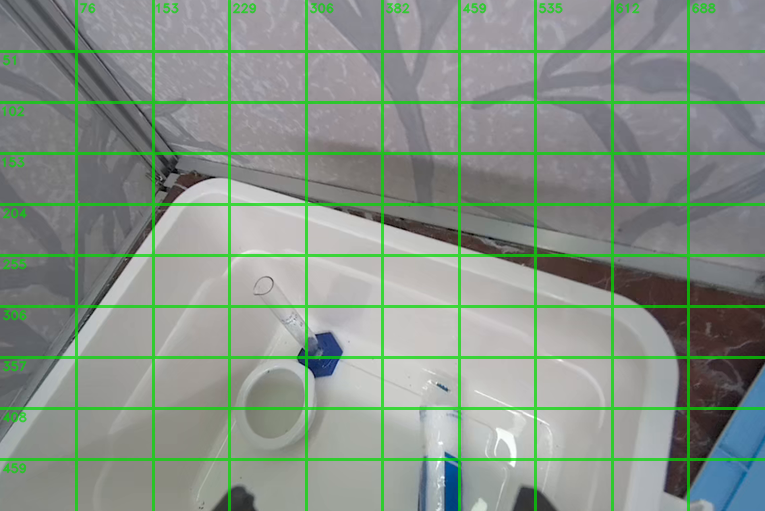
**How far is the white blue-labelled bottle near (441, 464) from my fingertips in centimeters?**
26.8 cm

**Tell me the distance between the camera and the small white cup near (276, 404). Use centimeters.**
39.5 cm

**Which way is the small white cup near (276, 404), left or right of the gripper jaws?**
left

